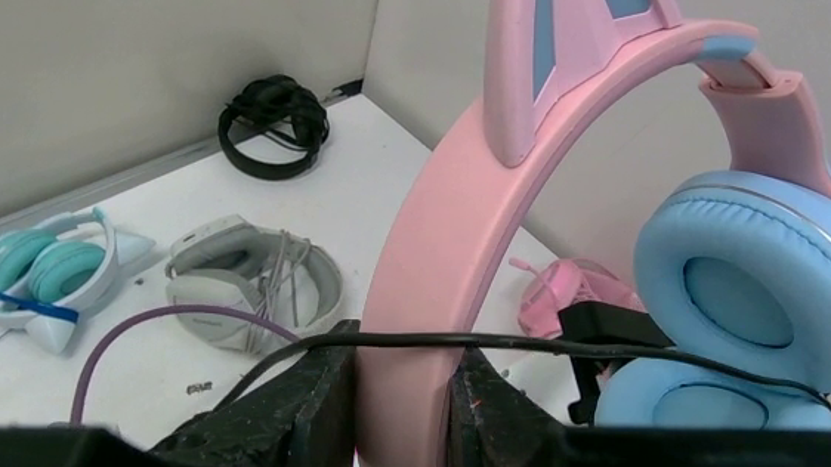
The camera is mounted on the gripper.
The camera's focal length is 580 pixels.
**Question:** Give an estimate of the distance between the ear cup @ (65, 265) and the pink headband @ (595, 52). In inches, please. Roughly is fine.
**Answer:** My estimate is 27 in.

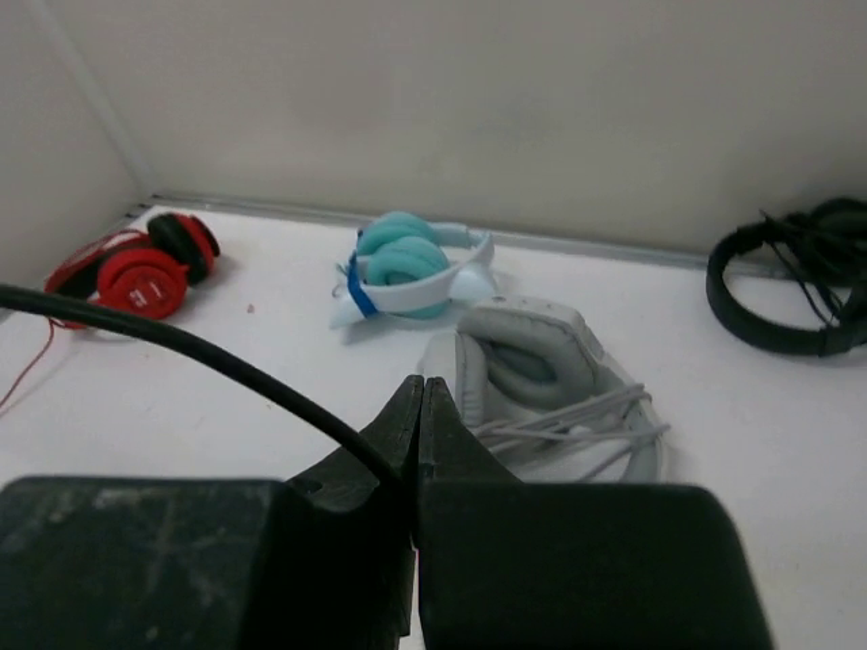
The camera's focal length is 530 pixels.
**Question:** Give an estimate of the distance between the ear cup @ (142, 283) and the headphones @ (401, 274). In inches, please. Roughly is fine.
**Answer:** My estimate is 11 in.

